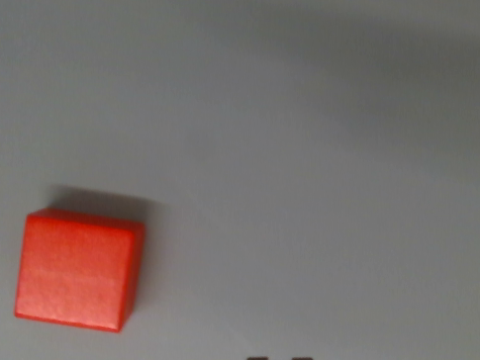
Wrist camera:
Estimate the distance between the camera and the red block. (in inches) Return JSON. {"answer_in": 10.1}
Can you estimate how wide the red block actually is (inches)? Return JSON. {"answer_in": 1.9}
